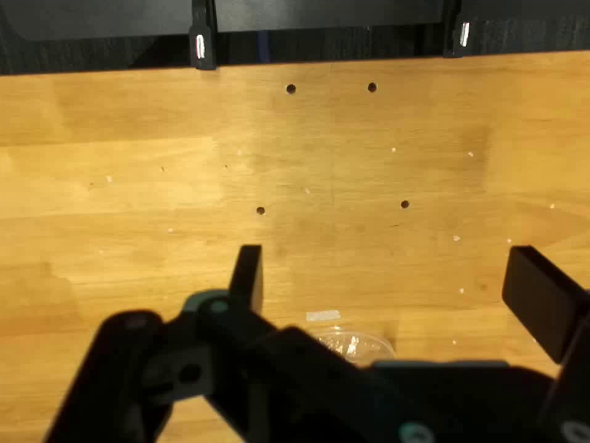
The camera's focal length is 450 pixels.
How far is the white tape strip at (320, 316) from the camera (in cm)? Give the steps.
Actual span ≈ 4.3 cm
Endpoints: (305, 318), (340, 314)
Span in the image = √((340 - 305)² + (318 - 314)²) = 35 px
Distance from the camera = focal length · actual span / span in the image = 450 · 4.3 / 35 = 55.3 cm
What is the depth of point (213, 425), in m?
0.615
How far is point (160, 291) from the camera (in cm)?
53.7
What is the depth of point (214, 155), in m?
0.479
